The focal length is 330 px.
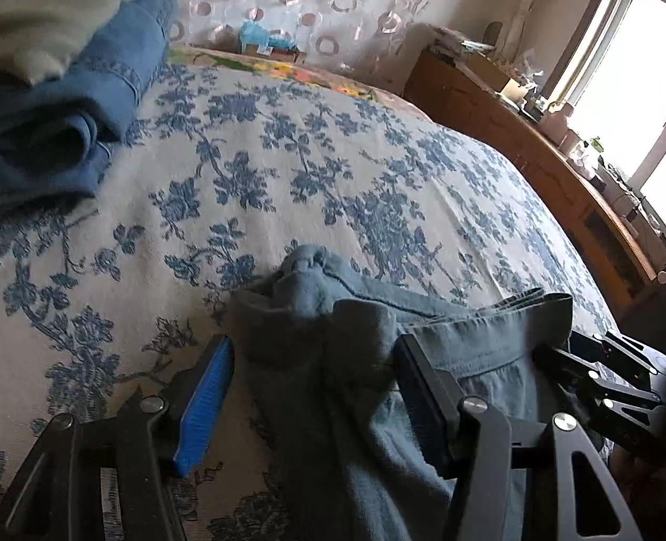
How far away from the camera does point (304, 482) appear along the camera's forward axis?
99 millimetres

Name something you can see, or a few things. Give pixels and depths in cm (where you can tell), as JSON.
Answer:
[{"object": "wooden sideboard", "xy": [558, 170], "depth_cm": 111.6}, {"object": "bright window", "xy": [664, 90]}]

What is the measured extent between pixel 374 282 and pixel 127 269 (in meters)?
0.121

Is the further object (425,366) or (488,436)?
(425,366)

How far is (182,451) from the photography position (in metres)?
0.062

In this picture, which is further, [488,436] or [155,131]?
[155,131]

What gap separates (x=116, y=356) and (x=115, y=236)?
0.205 feet

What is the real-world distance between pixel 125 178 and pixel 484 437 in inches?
7.91

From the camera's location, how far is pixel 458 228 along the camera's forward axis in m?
0.253

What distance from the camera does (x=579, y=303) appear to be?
0.281 meters

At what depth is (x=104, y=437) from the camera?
0.061 m

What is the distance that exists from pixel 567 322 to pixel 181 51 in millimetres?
1256

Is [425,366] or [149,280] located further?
[149,280]

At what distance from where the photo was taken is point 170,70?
25.9 cm

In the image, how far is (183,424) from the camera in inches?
2.64

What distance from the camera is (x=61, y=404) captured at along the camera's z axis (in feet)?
0.264

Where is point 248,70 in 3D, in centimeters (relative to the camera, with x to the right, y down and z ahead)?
(-28.0, -69.0, 94.9)

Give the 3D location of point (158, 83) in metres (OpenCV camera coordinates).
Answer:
(-0.159, -0.173, 0.235)
